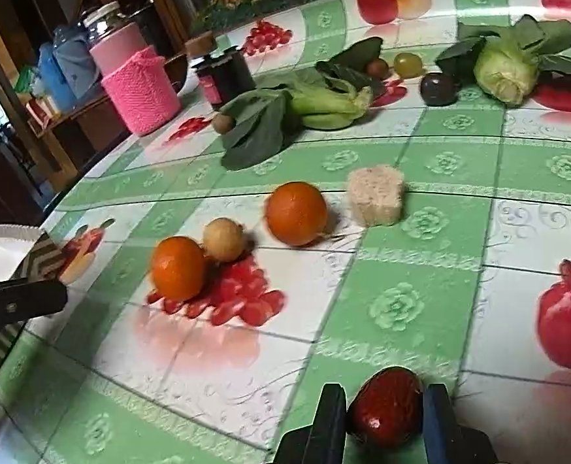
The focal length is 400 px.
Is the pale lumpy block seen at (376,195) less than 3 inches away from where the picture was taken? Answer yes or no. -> No
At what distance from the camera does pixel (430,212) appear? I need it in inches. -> 7 inches
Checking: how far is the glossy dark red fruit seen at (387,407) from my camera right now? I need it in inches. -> 4 inches
